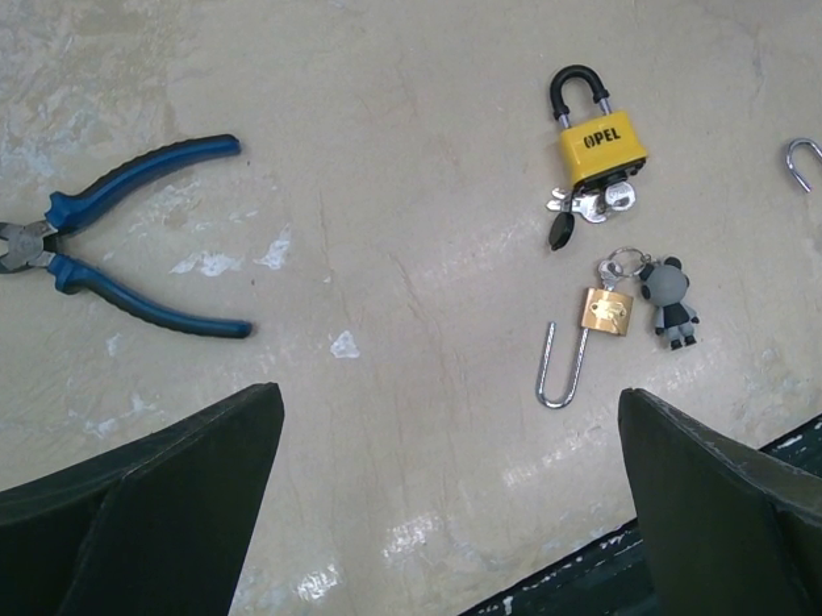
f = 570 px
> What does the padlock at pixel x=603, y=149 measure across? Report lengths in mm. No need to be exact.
42mm
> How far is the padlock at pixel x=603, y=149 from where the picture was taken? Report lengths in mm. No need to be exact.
340mm
